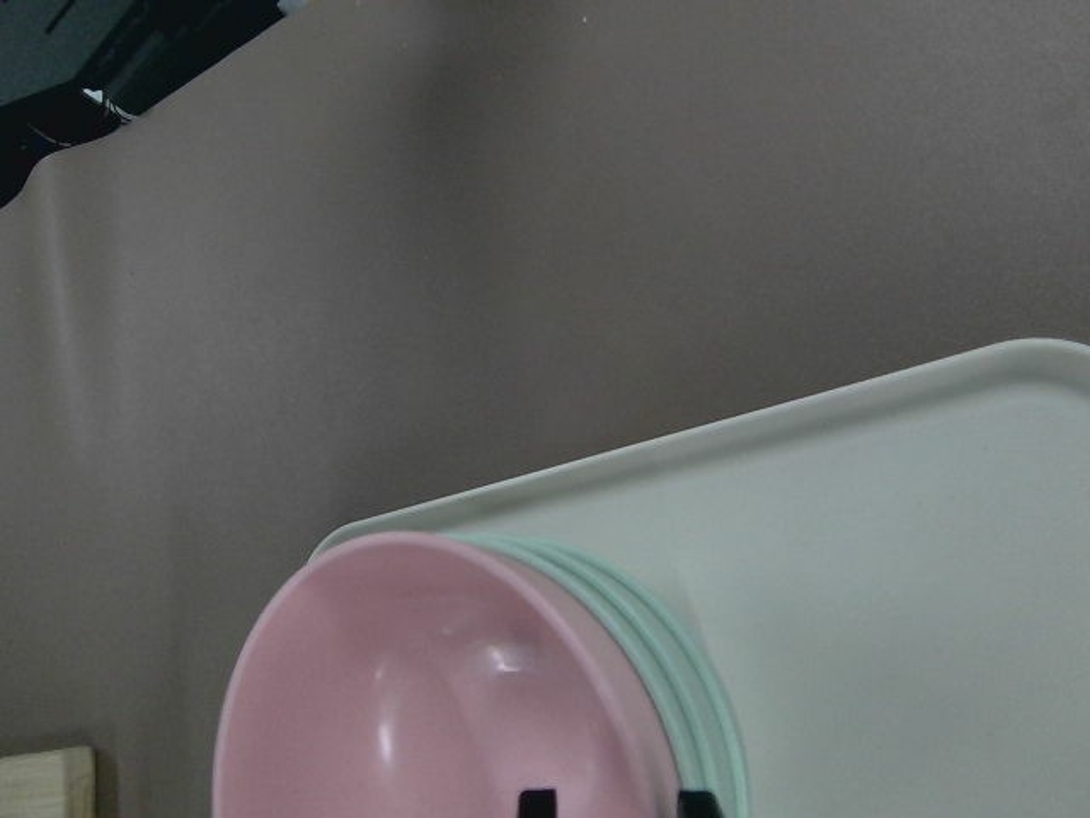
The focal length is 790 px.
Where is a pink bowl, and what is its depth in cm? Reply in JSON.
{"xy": [418, 677], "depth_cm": 25.5}
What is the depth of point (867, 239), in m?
0.261
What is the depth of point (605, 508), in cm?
28.5
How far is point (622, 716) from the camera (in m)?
0.192
